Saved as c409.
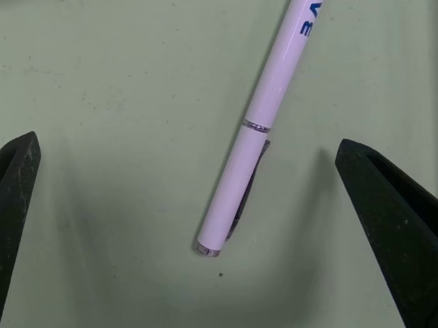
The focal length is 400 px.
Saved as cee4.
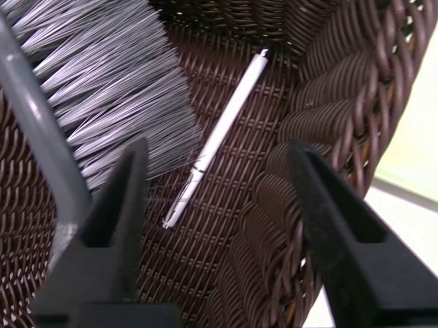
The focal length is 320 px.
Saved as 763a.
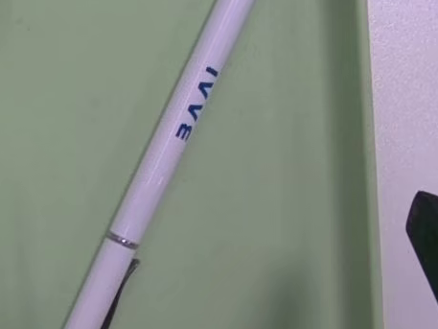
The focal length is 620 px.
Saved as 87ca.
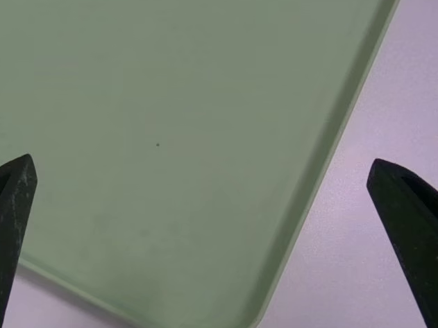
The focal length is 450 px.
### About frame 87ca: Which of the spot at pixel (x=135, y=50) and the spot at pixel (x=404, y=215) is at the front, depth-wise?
The spot at pixel (x=404, y=215)

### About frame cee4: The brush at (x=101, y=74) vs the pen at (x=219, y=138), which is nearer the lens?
The brush

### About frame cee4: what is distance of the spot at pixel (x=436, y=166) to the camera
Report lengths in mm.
194 mm

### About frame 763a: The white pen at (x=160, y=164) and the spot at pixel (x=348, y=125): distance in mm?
53 mm

